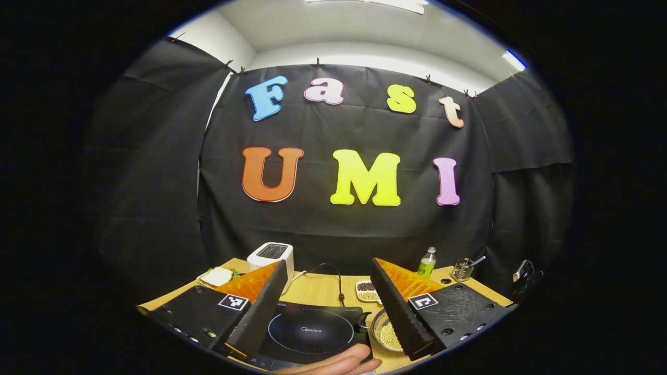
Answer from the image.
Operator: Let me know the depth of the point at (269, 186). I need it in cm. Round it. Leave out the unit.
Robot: 74
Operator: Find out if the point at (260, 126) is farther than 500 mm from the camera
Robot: yes
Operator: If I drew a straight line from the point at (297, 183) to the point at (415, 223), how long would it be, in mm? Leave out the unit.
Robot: 603
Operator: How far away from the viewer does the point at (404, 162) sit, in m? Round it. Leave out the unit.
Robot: 0.77
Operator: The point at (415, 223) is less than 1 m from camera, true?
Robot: yes
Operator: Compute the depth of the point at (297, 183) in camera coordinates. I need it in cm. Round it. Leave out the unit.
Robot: 75
